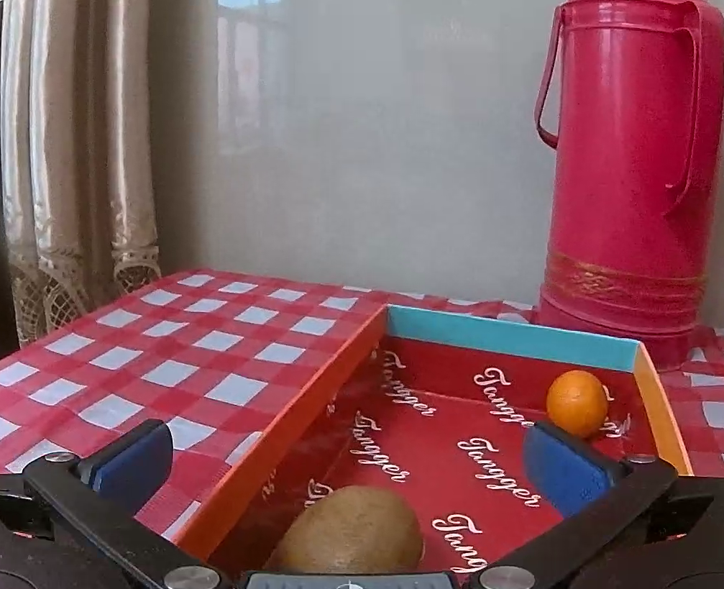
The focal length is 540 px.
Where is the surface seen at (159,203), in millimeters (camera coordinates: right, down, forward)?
(-269, -121, 673)

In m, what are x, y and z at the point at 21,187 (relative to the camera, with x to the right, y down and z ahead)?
(-0.404, -0.128, 0.538)

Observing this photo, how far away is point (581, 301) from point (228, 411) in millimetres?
278

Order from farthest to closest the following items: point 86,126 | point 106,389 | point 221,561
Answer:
1. point 86,126
2. point 106,389
3. point 221,561

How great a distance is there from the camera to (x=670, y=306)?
37.1 centimetres

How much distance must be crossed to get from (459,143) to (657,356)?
291 mm

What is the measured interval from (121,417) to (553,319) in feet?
1.118

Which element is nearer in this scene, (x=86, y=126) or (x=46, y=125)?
(x=46, y=125)

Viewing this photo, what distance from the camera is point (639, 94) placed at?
1.089ft

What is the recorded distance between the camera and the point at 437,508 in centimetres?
24.3

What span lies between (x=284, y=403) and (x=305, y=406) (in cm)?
10.5

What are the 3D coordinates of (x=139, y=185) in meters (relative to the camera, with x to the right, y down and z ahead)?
(-0.268, -0.132, 0.600)

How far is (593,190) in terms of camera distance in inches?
14.89

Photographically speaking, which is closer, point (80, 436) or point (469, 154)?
point (80, 436)

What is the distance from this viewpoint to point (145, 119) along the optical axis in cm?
58.6

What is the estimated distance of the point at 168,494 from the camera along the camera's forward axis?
24.0 cm

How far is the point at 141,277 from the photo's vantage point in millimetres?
624

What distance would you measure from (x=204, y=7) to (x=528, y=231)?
0.471 meters

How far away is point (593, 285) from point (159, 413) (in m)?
0.327

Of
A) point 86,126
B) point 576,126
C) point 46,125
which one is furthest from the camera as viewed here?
point 86,126

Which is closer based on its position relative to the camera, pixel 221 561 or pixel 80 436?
pixel 221 561

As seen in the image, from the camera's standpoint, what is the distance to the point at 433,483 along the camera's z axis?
26.2 centimetres

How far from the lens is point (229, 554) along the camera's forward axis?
0.563ft
